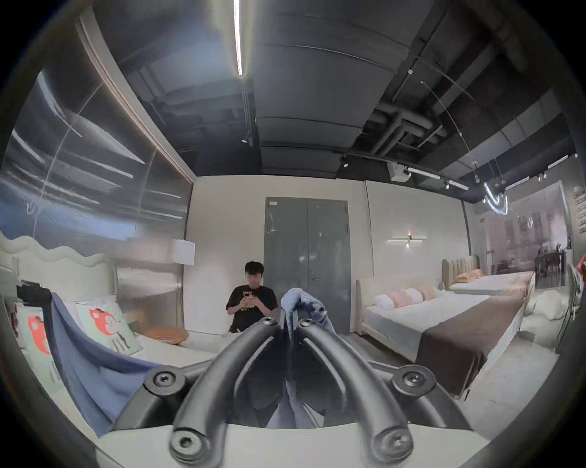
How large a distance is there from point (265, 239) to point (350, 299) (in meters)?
1.775

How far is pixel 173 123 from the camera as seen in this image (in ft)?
7.970

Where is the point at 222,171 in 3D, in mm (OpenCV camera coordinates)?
(-1332, -1204, 2981)

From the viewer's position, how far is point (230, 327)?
4.801ft

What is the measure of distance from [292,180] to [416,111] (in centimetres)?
277.7

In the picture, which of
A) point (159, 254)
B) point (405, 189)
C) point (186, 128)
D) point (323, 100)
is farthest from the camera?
point (405, 189)

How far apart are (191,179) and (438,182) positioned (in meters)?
5.380

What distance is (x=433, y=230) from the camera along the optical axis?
3.135 m

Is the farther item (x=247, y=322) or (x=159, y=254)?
(x=159, y=254)

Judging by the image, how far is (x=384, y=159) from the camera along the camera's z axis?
237.7 centimetres

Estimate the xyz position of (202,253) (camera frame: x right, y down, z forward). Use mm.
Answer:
(-1501, 303, 2625)

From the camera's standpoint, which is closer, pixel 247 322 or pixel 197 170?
pixel 247 322

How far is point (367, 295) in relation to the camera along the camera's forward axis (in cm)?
255.3

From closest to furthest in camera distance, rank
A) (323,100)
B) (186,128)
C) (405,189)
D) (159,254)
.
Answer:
(323,100), (159,254), (186,128), (405,189)

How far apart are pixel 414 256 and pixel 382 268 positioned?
859mm

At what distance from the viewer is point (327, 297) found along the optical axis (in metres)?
2.739

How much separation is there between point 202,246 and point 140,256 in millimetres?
1175

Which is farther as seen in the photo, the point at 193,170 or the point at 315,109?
the point at 193,170

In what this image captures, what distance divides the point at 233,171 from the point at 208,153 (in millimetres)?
805

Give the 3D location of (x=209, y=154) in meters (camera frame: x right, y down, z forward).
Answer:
(-1.710, -1.648, 3.041)

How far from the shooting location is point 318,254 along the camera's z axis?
285.9 centimetres

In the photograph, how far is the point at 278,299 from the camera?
2649 millimetres

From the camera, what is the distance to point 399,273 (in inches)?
113.09
